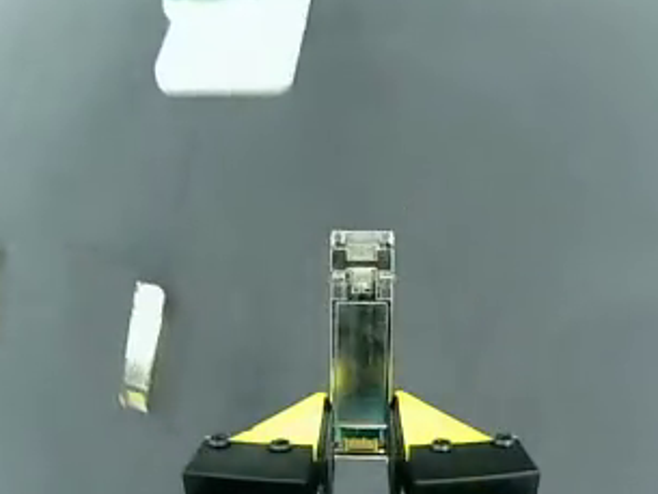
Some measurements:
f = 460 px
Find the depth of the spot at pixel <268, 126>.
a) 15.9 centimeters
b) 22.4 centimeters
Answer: b
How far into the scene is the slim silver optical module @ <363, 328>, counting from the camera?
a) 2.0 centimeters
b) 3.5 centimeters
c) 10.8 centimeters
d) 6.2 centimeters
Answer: c
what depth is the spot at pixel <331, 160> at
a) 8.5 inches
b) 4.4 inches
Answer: a
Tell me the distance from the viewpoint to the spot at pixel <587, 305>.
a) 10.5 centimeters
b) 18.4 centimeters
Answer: b
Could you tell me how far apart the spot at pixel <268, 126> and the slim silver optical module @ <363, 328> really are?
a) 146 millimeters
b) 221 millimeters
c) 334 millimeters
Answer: a
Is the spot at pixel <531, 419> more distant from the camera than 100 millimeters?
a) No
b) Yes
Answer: b
